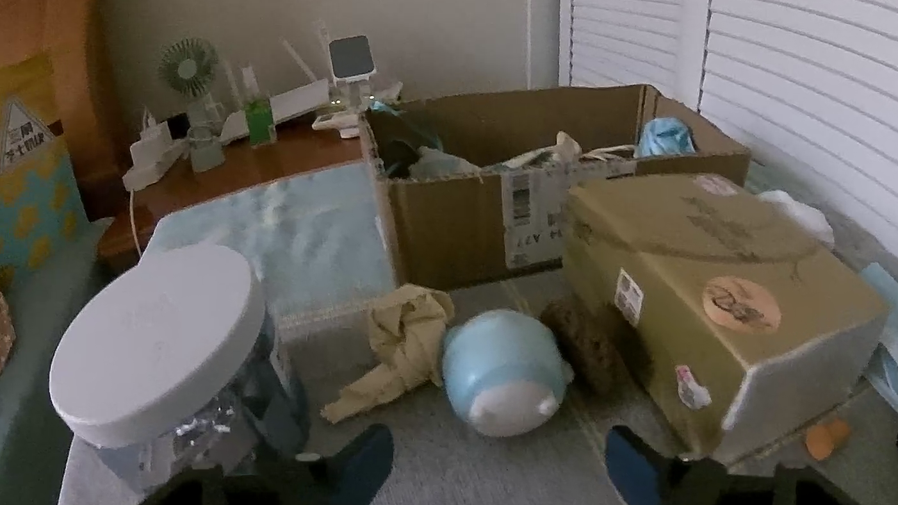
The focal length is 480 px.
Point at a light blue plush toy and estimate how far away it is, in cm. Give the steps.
Location: (500, 377)
Edge pixels: (474, 316), (533, 429)
Apparent size = sqrt((533 - 474)**2 + (429 - 316)**2) = 127 px
True size ~ 4.6 cm
Distance = focal length * true size / apparent size = 480 * 4.6 / 127 = 17.4 cm
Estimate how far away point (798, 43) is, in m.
0.326
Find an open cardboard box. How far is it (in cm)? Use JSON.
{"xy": [468, 211], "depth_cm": 22.8}
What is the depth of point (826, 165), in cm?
34.7
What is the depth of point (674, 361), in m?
0.168
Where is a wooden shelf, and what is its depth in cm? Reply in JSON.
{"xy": [250, 159], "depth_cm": 60.0}
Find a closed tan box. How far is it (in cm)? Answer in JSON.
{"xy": [711, 300], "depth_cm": 15.0}
